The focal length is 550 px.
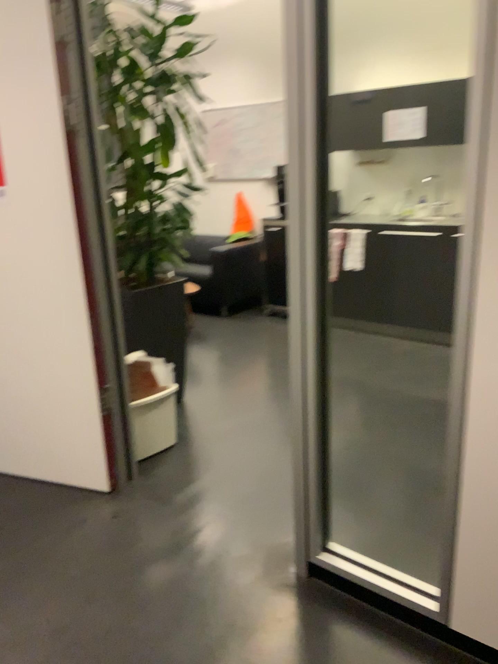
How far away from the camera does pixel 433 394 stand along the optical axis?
329cm

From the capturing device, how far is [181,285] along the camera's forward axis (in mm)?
3178

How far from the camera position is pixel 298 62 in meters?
1.43

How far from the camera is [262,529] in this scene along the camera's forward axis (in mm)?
2115

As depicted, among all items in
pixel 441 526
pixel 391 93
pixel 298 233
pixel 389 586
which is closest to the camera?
pixel 298 233

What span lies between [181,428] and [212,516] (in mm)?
837

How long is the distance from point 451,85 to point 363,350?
202 cm

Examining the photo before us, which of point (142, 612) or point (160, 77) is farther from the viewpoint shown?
point (160, 77)

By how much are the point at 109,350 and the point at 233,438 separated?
2.91ft

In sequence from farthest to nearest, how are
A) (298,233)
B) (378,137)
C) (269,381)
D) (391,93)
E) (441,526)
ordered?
1. (378,137)
2. (391,93)
3. (269,381)
4. (441,526)
5. (298,233)

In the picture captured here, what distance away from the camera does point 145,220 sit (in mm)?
2975

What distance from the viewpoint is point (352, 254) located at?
4453 mm

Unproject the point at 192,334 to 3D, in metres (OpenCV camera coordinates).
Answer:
(-0.46, 0.08, 4.53)

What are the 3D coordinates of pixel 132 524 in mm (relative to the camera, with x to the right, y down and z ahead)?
(-456, 786, 2189)

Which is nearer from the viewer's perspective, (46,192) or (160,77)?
(46,192)

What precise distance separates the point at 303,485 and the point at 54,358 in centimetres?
120

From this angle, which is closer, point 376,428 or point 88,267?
point 88,267

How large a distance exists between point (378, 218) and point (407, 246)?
77 centimetres

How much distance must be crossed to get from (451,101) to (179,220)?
7.67 ft

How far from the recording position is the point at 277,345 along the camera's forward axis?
14.0 feet

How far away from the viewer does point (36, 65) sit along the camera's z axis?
199 centimetres

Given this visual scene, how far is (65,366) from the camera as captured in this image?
2318 millimetres

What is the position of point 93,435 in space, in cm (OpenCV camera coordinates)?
(-66, 47, 236)
